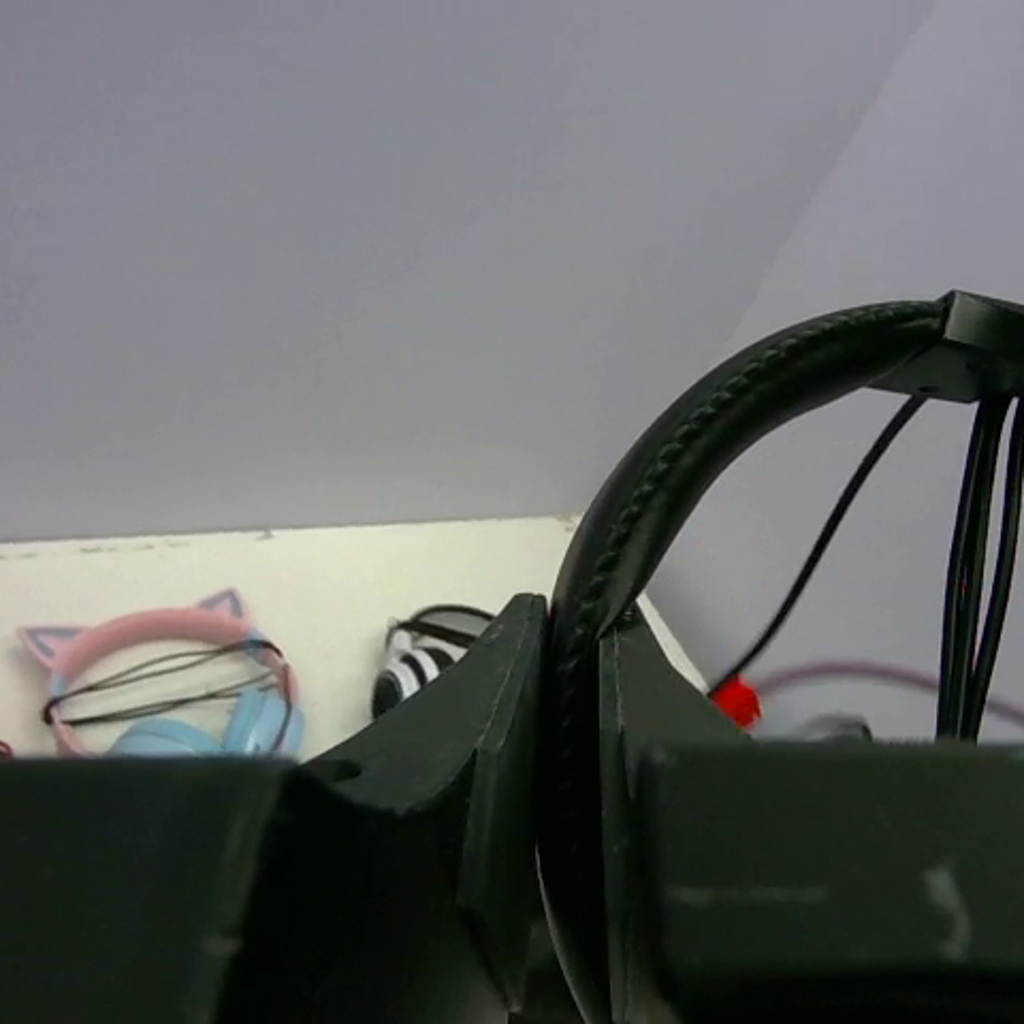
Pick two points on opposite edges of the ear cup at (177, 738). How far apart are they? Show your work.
Actual size ≈ 6.3 cm
Opposite edges: (118, 738), (214, 738)
Size in the image = 214 − 118 = 96 px
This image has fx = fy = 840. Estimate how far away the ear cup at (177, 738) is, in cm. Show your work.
Distance = focal length × actual size / size in the image = 840 × 6.3 / 96 = 55.1 cm
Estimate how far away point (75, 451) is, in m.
0.679
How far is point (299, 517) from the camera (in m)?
0.866
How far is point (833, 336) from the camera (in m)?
0.131
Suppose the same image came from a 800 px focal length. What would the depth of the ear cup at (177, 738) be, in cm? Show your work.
Distance = focal length × actual size / size in the image = 800 × 6.3 / 96 = 52.5 cm
